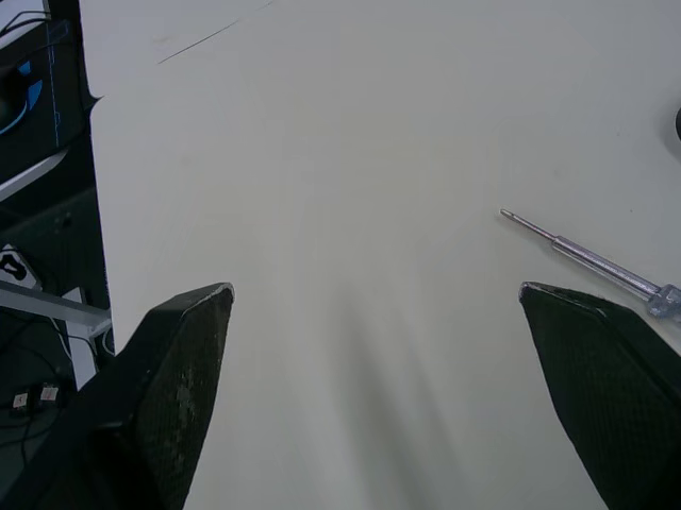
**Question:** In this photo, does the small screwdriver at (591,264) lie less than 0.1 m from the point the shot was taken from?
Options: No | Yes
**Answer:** No

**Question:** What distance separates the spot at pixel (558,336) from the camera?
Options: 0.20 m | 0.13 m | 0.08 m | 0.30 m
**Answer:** 0.08 m

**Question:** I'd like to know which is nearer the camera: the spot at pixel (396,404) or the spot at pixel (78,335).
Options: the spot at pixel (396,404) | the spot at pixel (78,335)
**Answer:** the spot at pixel (396,404)

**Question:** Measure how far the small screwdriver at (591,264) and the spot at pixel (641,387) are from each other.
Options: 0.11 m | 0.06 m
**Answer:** 0.11 m

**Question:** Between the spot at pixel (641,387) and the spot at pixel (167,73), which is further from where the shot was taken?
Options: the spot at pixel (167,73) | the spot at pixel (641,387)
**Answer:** the spot at pixel (167,73)

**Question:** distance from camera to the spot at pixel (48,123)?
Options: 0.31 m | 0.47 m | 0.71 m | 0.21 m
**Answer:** 0.47 m

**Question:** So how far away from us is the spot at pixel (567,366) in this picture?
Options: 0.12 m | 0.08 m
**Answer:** 0.08 m

